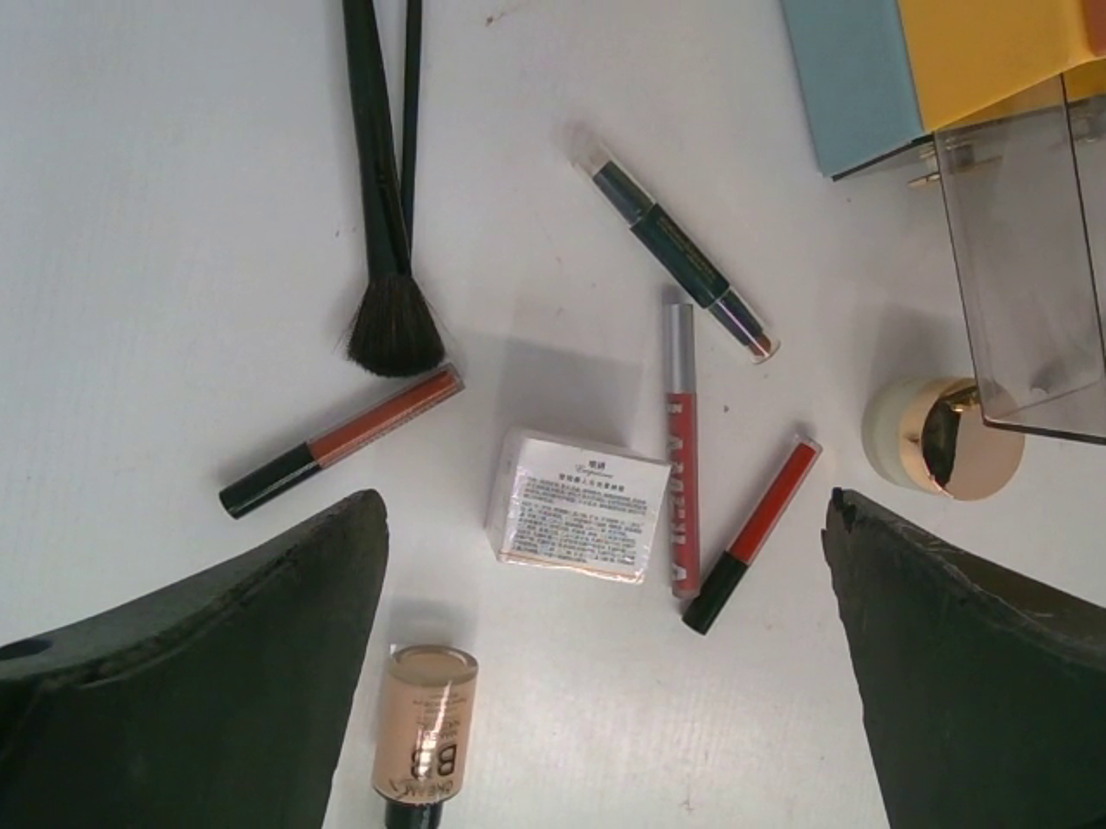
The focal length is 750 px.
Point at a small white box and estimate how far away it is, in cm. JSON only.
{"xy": [574, 491], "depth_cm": 27.4}
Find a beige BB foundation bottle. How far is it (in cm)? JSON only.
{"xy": [427, 700], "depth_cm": 28.8}
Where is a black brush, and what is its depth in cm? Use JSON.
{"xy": [396, 346], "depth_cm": 29.4}
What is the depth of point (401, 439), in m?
0.312
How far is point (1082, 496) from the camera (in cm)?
40.2
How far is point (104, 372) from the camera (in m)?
0.282
